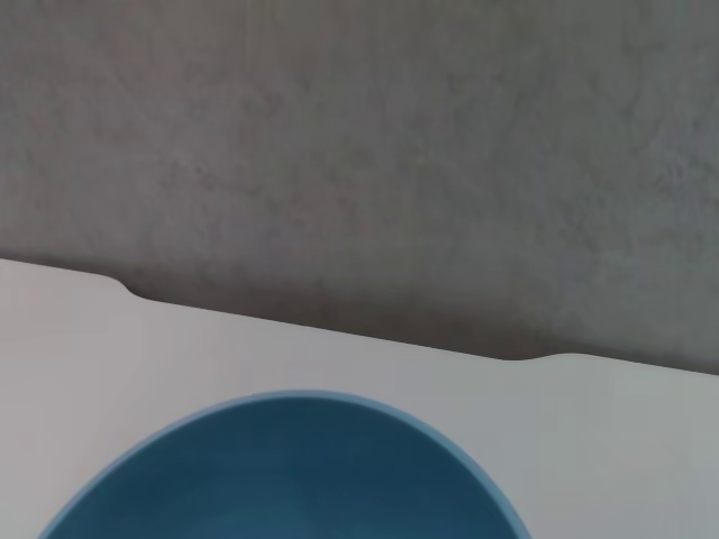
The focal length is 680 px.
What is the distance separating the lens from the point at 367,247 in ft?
1.74

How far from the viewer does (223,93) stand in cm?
50.2

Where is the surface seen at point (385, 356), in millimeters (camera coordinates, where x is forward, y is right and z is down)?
(508, 14, 64)

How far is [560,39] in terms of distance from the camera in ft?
1.36

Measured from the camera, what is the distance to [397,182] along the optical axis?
19.50 inches

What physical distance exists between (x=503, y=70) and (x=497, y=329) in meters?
0.20

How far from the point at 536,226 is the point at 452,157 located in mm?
77

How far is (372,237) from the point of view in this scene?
52.5cm

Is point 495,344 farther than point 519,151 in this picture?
Yes

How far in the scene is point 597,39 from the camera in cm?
40.9

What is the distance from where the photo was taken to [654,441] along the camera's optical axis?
0.43 m

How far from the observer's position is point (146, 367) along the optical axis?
1.646ft

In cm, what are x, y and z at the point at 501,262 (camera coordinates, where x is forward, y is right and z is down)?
(50.4, 10.0, -0.7)

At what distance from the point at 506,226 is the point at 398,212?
0.08 m

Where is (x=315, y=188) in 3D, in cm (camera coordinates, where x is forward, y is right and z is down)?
(51.8, -4.0, -6.3)

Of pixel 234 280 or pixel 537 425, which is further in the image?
pixel 234 280

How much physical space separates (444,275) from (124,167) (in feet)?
0.91

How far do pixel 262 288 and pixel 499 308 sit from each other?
0.20m

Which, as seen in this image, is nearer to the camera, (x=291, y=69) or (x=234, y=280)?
(x=291, y=69)

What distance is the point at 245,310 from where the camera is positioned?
0.60 metres

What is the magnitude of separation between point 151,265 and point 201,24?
22.8 centimetres

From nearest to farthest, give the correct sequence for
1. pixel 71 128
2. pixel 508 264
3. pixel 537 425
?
pixel 537 425 < pixel 508 264 < pixel 71 128

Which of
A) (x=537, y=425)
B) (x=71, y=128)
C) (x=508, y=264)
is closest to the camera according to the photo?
(x=537, y=425)
